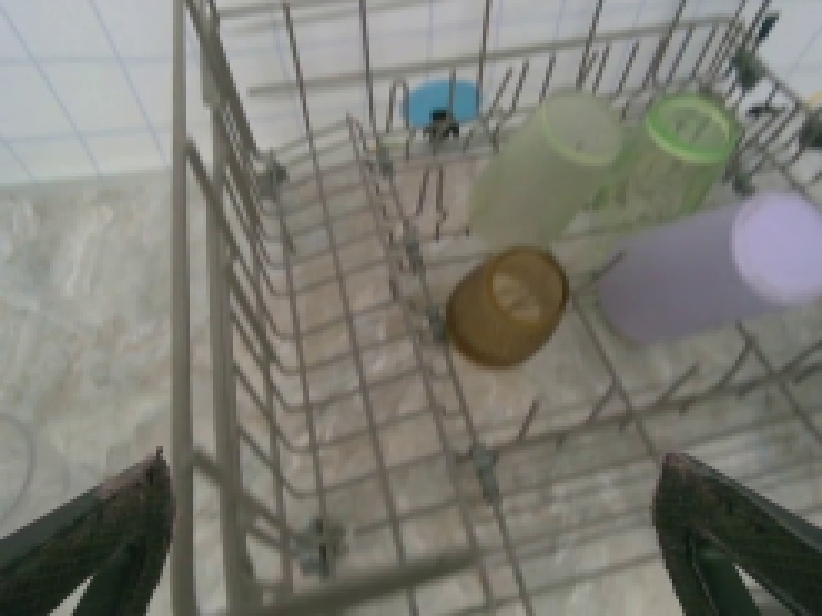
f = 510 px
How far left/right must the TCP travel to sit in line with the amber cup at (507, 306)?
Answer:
2.1 in to the right.
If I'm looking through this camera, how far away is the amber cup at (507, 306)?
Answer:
11.3 in.
